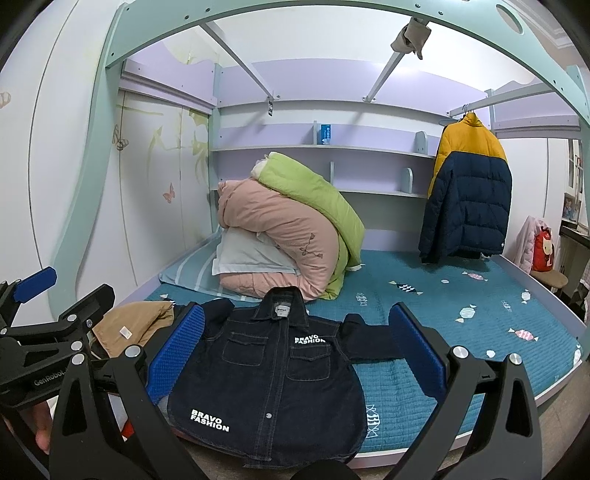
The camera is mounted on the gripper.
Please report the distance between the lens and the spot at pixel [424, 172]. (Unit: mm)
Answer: roughly 1159 millimetres
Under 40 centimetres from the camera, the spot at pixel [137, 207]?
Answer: no
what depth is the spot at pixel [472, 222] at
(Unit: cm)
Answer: roughly 94.0 centimetres
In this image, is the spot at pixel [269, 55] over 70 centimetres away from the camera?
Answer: yes
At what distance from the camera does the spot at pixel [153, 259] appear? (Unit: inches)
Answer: roughly 34.4 inches
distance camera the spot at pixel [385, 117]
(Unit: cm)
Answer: roughly 114.9 centimetres
